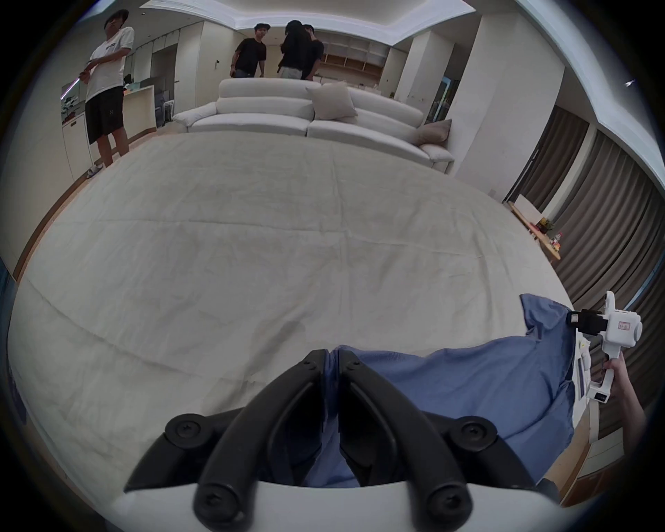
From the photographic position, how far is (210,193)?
1.033ft

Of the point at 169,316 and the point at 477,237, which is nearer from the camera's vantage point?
the point at 169,316

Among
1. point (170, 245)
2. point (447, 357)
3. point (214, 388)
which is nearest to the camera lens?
point (214, 388)

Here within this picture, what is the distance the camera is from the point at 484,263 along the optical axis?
36.6 centimetres

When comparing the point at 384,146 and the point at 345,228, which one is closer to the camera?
the point at 345,228

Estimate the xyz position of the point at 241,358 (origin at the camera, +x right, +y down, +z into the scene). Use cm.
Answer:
(-8.9, 9.1, 16.7)

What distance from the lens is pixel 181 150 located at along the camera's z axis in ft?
1.482

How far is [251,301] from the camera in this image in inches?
8.18

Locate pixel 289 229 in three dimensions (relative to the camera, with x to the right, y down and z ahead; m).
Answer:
(-0.065, -0.057, 0.291)

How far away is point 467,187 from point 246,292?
1044 millimetres

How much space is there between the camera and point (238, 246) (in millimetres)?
250

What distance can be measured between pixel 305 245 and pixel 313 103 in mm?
1953

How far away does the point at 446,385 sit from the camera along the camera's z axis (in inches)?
6.16

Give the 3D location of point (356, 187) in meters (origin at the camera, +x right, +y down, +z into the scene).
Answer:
(0.054, -0.183, 0.429)

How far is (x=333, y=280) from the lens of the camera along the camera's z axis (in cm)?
25.1

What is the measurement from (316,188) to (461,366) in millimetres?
389

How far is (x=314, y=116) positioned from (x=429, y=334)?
6.973 ft

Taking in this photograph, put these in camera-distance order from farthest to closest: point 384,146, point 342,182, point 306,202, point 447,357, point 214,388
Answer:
point 384,146, point 342,182, point 306,202, point 447,357, point 214,388

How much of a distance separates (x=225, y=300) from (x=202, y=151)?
0.539 meters

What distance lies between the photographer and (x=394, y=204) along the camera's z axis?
41.5 cm

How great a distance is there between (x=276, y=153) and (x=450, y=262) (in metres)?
0.515

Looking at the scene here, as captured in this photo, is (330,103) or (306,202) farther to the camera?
(330,103)

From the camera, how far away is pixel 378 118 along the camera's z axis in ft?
5.443
